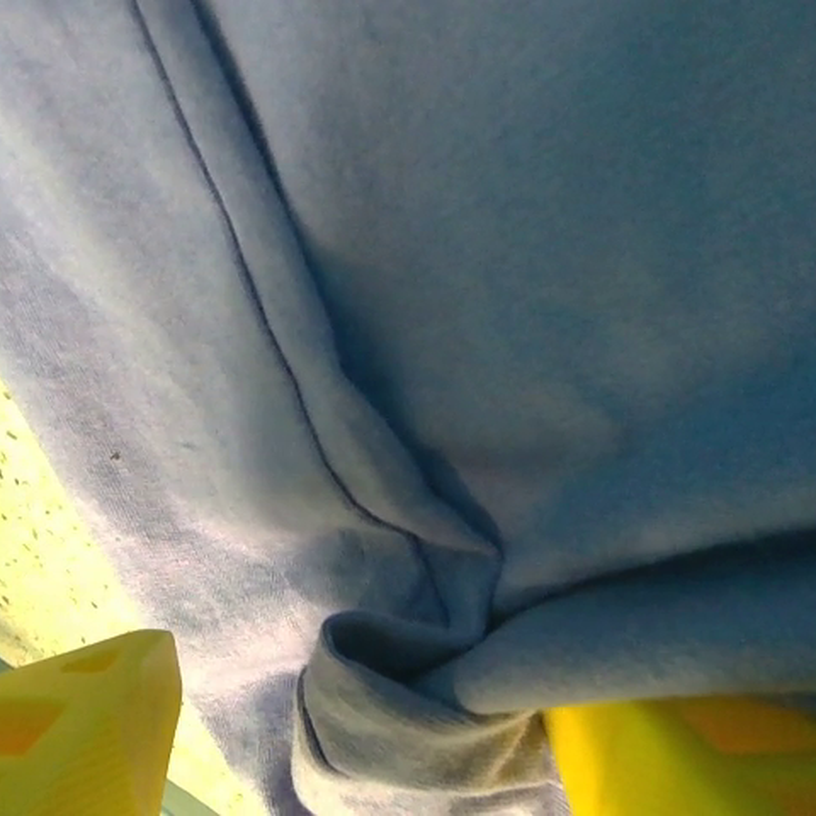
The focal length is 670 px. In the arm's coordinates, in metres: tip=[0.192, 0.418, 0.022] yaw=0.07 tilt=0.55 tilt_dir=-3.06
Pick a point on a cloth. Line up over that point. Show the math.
Cloth: pixel (444, 339)
Going straight down, the gripper lands at: (364, 661)
Error right in the picture: about 0.005 m
Error up in the picture: about 0.045 m
Picture right, in the arm's axes = (cos(yaw), sin(yaw)) = (cos(0.07), sin(0.07)) = (0.998, 0.070)
Picture up, in the arm's axes = (-sin(yaw), cos(yaw)) = (-0.070, 0.998)
Move = error right * picture right + error up * picture up = 0.005 * (0.998, 0.070) + 0.045 * (-0.070, 0.998) = (0.002, 0.045) m
Target = tip + move = (0.192, 0.418) + (0.002, 0.045) = (0.194, 0.463) m
Distance to move = sqrt(0.002^2 + 0.045^2) = 0.045 m
Lined up before the move (within 0.02 m)? 0.045 >= 0.02, so no
